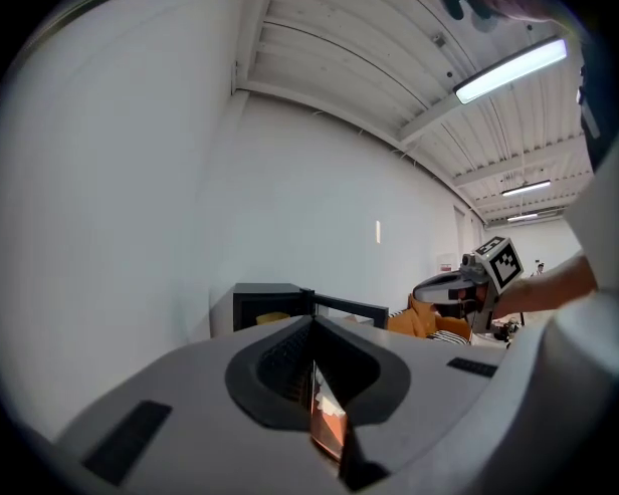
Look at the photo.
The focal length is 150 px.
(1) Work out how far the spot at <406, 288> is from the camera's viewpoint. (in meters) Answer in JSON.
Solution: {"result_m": 1.59}
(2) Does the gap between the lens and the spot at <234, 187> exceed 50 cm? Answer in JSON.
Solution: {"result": true}
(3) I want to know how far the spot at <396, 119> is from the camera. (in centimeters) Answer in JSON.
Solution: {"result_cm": 142}
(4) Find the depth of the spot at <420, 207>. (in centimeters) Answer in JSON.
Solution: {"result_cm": 189}
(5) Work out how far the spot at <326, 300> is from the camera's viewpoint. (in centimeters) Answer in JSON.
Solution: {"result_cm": 65}
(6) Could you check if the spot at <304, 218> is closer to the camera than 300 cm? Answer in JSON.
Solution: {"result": true}
